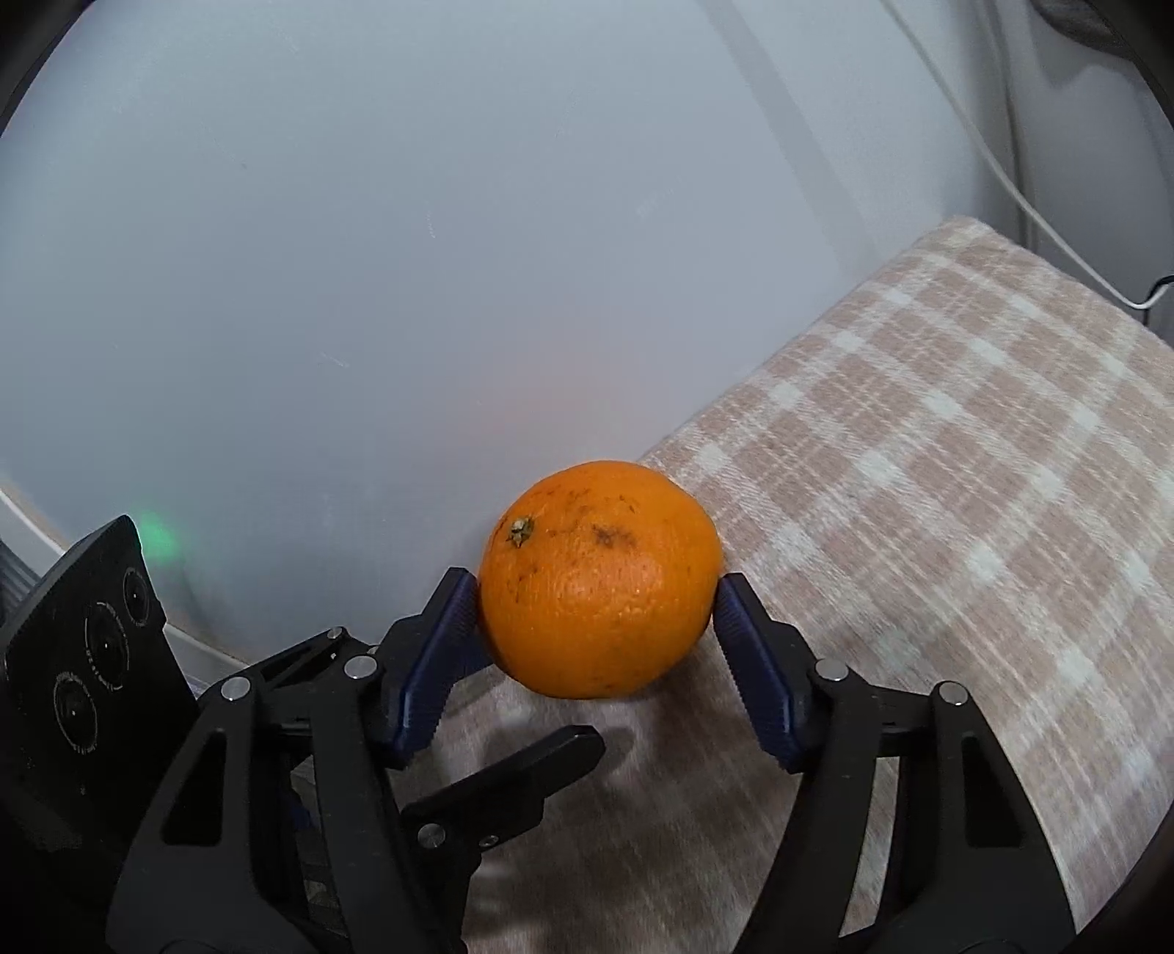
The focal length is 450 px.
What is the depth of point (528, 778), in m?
0.086
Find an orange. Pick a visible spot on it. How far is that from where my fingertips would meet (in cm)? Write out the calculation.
Where the fingertips would meet: pixel (594, 589), depth ≈ 12.9 cm
Orange: pixel (601, 568), depth ≈ 9.4 cm
Forward = object depth - fingertip depth = 9.4 - 12.9 = -3.5 cm
Right of the fingertips ≈ 0.1 cm
Down from the fingertips ≈ -1.5 cm
Straight-line distance = √(forward² + right² + down²) = √((-3.5)² + 0.1² + (-1.5)²) = 3.8 cm
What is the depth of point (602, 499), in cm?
10.3
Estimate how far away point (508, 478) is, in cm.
17.8
